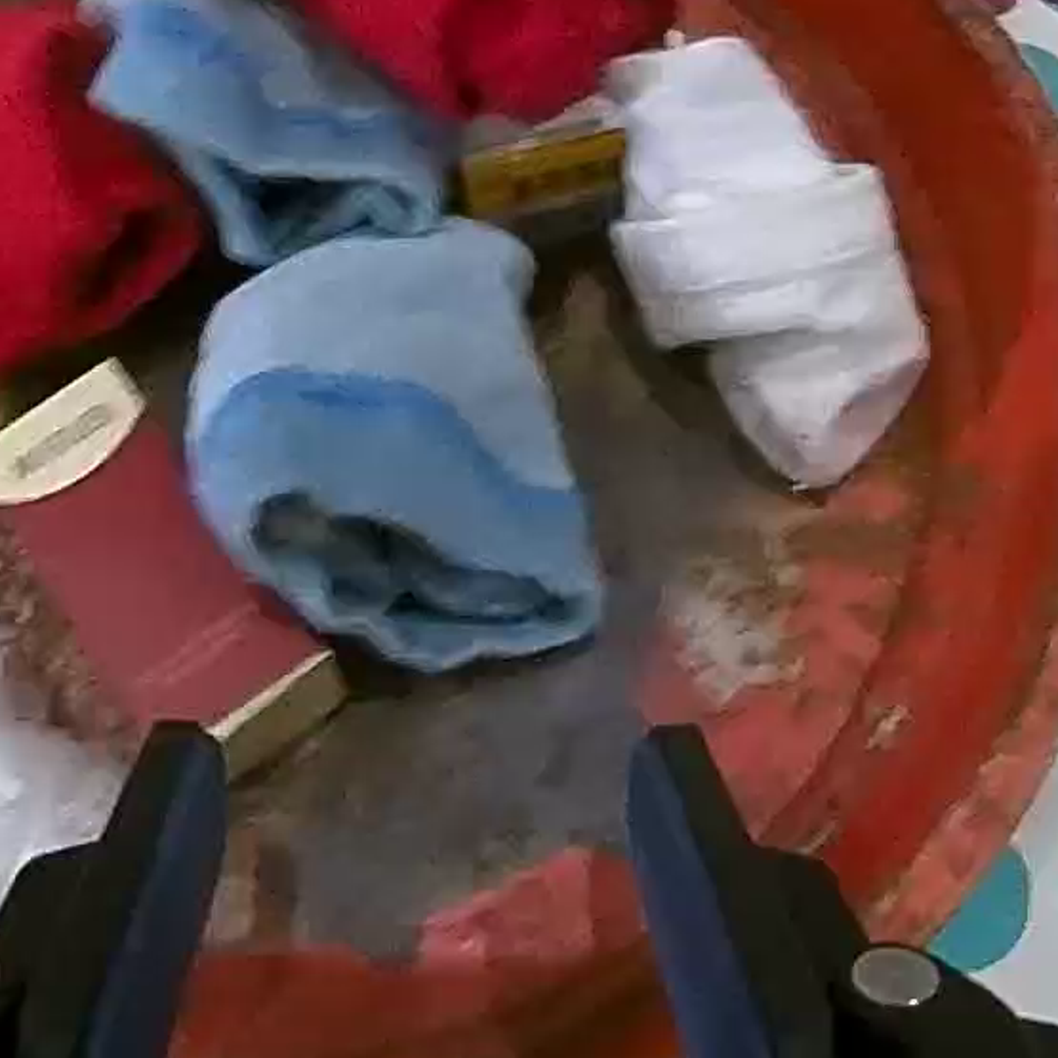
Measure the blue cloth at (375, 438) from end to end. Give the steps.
Physical size ≈ 6.3 cm
Endpoints: (332, 243), (426, 669)
Size in the image = √((426 - 332)² + (669 - 243)²) = 436 px
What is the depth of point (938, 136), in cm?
21.0
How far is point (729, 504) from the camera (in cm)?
19.2
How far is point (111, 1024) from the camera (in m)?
0.07
